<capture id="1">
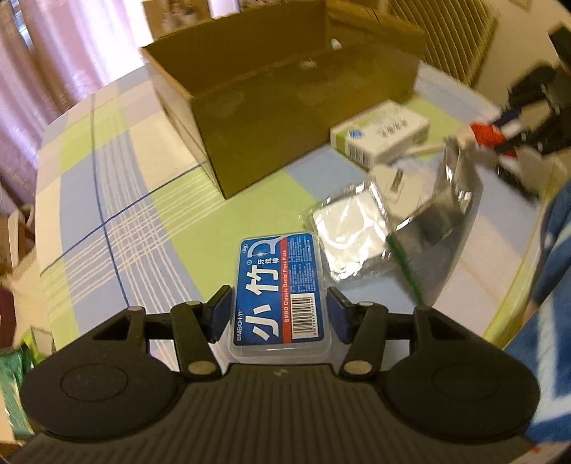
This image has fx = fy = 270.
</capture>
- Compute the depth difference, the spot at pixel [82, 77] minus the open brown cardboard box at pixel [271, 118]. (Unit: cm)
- 66.0 cm
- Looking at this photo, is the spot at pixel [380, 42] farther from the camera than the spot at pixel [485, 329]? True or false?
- true
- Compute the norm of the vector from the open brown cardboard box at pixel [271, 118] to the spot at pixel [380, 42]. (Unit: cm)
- 16.6 cm
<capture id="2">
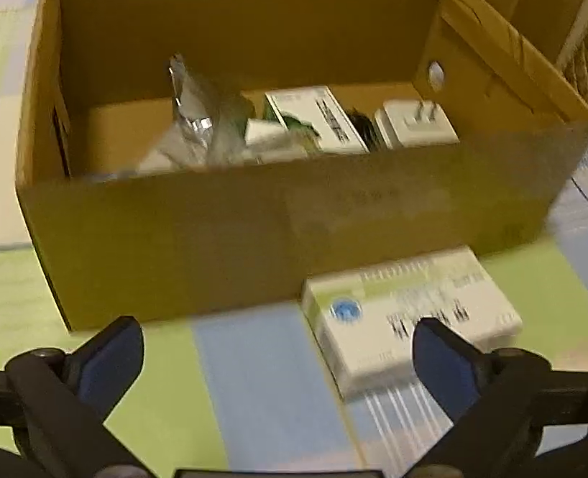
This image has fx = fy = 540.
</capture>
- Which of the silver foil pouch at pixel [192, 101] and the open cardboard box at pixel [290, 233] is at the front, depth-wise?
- the open cardboard box
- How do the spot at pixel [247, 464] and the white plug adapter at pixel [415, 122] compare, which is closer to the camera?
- the spot at pixel [247, 464]
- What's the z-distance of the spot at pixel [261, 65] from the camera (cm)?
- 43.6 cm
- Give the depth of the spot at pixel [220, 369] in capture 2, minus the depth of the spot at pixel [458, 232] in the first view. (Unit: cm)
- 11.2 cm
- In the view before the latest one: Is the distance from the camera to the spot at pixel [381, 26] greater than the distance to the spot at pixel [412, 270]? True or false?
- true
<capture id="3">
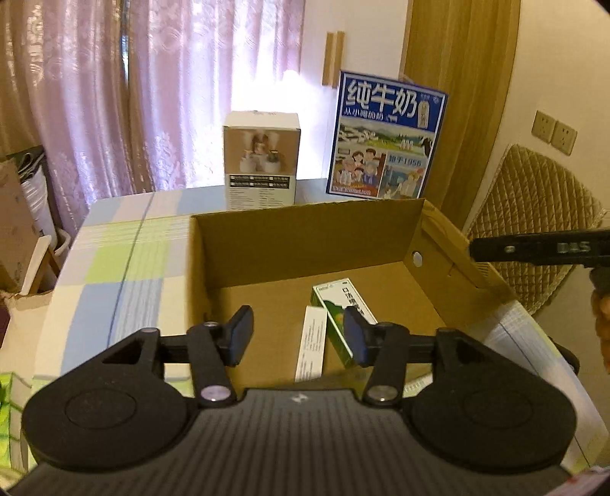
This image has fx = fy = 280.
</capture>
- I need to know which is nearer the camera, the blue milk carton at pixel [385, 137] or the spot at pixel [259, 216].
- the spot at pixel [259, 216]
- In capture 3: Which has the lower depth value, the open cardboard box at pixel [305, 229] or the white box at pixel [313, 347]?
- the white box
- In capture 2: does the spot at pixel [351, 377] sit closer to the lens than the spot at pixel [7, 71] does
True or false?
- true
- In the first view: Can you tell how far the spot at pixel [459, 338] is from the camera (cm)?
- 6.8 cm
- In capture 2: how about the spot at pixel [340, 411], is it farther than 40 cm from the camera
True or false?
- false
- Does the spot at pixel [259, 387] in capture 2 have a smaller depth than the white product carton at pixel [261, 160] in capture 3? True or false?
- true
